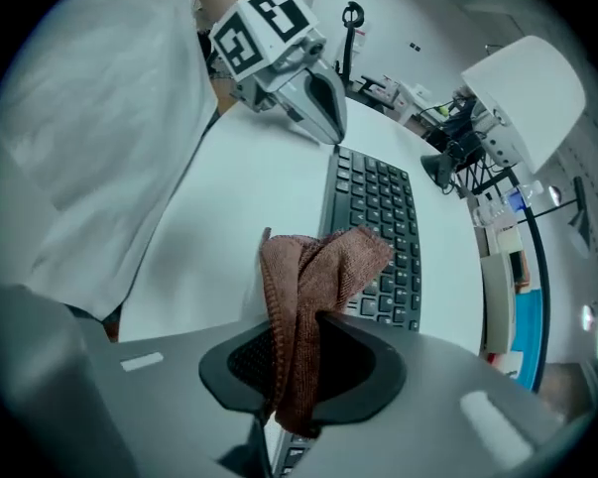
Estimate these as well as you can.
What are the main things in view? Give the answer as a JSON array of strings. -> ["brown cloth", "black keyboard", "white table", "gripper jaws", "second gripper with black-and-white square markers", "white fabric"]
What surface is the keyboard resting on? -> It is resting on a smooth white tabletop in an indoor room.
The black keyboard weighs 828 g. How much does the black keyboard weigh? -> 828 g
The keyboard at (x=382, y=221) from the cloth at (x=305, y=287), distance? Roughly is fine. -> 116 millimetres
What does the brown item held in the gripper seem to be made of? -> Fabric, like terry towelling
